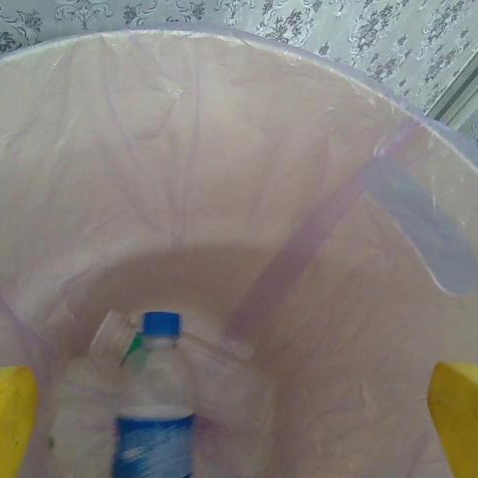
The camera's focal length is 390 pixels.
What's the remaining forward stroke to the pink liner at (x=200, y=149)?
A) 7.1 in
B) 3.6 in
A
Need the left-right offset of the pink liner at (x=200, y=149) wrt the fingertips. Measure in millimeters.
left: 19 mm
